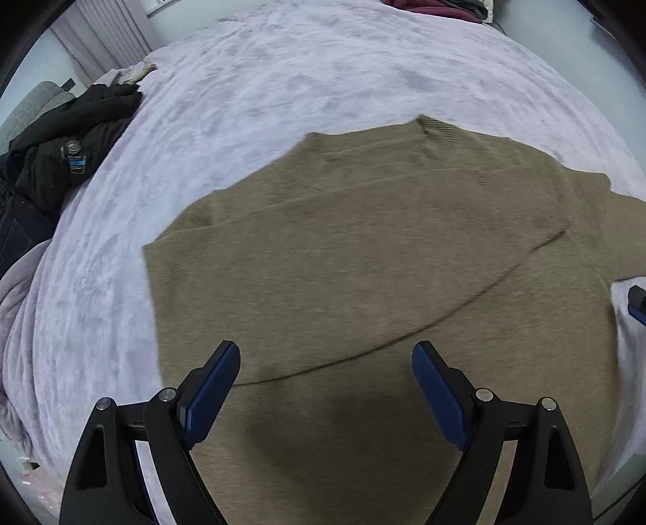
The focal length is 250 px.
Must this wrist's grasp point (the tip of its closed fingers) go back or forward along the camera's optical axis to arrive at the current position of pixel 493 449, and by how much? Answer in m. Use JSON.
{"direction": "back", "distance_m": 0.087}

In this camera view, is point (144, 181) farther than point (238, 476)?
Yes

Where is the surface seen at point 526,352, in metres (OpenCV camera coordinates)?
(0.147, 0.056, 0.132)

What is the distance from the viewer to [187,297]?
7.36 inches

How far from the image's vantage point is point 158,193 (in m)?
0.24

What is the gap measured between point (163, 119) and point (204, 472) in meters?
0.49

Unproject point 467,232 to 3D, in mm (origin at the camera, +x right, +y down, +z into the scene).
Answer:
(112, -34, 170)

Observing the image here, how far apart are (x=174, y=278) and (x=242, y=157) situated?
0.14m

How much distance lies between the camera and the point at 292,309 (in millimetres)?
172

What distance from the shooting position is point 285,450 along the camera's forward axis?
13.9 cm

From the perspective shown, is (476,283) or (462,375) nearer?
(462,375)

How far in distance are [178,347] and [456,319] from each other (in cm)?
21.3

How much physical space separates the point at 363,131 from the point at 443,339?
20.4 cm

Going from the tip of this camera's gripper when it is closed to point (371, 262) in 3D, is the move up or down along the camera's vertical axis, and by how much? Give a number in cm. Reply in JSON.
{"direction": "up", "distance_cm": 4.4}

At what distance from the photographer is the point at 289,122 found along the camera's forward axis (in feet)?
0.79

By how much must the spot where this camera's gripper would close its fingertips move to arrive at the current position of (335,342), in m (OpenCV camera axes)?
(0.007, 0.010, 0.030)

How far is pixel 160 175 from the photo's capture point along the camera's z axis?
25.3 cm

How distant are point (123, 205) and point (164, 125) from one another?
0.15m

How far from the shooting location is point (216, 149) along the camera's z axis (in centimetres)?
24.7

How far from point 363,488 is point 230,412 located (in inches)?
4.28

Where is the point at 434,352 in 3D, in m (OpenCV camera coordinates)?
(0.049, 0.034, 0.100)

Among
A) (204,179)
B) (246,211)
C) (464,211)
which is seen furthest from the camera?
(204,179)

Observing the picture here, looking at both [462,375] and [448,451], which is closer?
[462,375]

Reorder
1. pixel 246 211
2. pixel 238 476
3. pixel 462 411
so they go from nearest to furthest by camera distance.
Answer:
1. pixel 462 411
2. pixel 238 476
3. pixel 246 211

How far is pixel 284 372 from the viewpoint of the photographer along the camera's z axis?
158mm

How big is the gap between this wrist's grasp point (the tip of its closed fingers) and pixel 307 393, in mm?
50

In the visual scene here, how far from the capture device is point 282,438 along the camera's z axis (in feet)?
0.47
